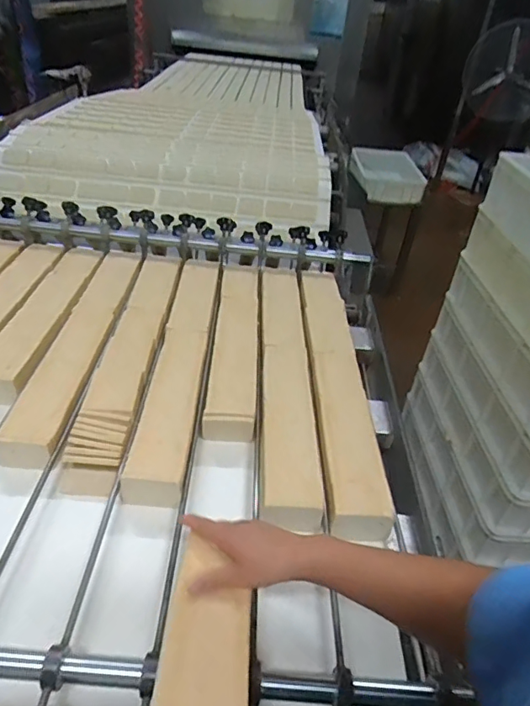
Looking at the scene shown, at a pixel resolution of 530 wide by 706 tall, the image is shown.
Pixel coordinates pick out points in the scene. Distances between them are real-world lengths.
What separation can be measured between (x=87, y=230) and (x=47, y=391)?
481 millimetres

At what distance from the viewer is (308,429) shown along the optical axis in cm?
72.9

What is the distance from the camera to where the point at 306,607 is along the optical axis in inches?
22.22

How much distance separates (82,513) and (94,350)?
291 millimetres

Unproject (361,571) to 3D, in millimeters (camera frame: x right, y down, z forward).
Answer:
(87, 197, 446)

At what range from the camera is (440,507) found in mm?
1405

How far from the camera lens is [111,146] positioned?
1673 mm

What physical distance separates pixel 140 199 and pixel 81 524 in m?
1.19

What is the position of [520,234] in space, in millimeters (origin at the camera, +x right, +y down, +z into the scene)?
(588, -272, 1137)

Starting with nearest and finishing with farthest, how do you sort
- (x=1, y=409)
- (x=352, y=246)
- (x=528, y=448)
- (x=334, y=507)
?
(x=334, y=507), (x=1, y=409), (x=528, y=448), (x=352, y=246)

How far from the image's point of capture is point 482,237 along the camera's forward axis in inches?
50.98

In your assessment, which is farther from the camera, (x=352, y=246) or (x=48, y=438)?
(x=352, y=246)

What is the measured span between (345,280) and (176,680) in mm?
1172

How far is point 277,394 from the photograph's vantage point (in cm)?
78.7

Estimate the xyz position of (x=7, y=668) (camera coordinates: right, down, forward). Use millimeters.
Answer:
(-242, 297, 464)

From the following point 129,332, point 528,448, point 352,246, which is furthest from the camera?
point 352,246

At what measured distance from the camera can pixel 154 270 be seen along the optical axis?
1.07 metres

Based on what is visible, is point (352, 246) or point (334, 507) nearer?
point (334, 507)

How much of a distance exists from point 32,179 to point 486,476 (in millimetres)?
1569

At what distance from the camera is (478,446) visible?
49.52 inches

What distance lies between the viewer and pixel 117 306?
3.122 ft

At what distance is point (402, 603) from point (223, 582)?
0.543ft

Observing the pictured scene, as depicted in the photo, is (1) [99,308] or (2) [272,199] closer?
(1) [99,308]
